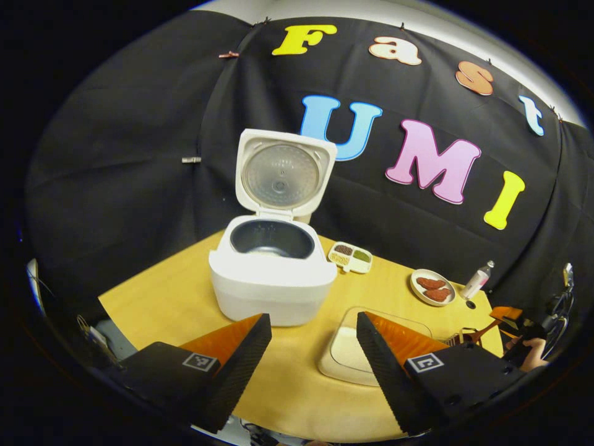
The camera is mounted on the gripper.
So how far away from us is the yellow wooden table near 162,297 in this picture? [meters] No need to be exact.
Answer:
0.37
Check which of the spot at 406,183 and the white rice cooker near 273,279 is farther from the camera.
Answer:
spot at 406,183
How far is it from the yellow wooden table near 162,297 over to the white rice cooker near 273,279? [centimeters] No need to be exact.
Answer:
33
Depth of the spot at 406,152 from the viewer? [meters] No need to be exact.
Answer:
0.63
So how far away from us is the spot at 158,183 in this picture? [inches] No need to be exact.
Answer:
29
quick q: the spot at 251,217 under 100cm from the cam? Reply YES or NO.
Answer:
YES.
